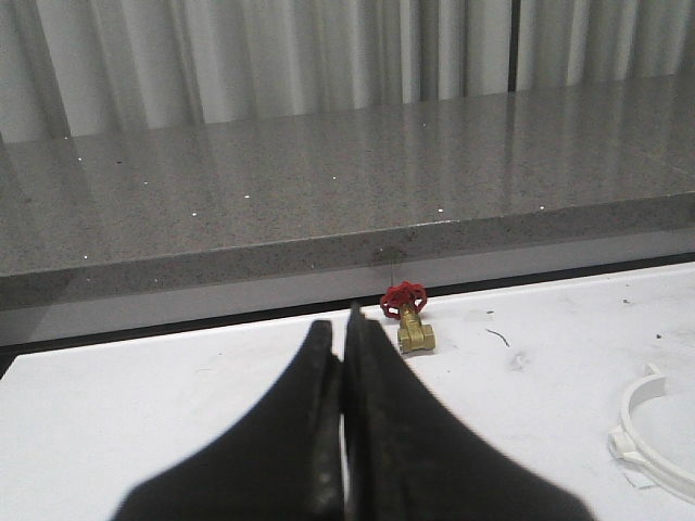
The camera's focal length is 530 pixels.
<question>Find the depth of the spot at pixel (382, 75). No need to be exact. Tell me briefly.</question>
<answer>The range from the camera to the spot at pixel (382, 75) is 47 in.</answer>
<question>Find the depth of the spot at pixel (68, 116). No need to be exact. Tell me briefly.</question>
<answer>The range from the camera to the spot at pixel (68, 116) is 43 in.</answer>
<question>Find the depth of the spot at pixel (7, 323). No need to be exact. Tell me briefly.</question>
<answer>The range from the camera to the spot at pixel (7, 323) is 23 in.</answer>
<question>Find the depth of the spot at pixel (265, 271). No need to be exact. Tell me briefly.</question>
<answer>The range from the camera to the spot at pixel (265, 271) is 23 in.</answer>
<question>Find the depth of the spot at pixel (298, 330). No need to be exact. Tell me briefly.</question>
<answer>The range from the camera to the spot at pixel (298, 330) is 23 in.</answer>
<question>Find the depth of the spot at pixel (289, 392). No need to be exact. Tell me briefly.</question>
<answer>The range from the camera to the spot at pixel (289, 392) is 4 in.</answer>
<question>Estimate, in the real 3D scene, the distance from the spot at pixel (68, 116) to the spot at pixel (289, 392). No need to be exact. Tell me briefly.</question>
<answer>distance from the spot at pixel (68, 116) to the spot at pixel (289, 392) is roughly 46 in</answer>
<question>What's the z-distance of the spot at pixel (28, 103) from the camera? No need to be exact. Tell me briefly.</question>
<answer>From the lens, the spot at pixel (28, 103) is about 43 in away.</answer>
